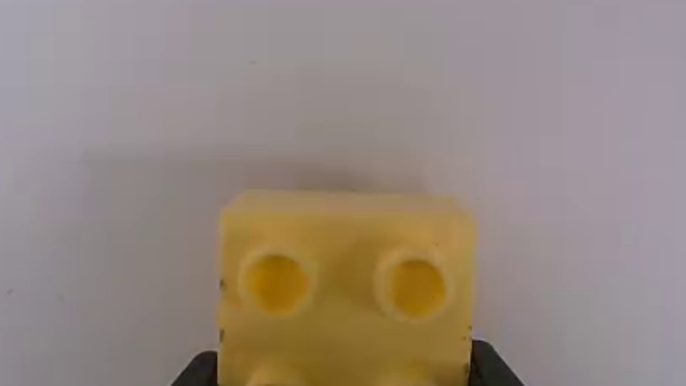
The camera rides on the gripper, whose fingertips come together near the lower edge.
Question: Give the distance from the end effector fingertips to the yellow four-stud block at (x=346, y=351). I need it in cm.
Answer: 1.7 cm

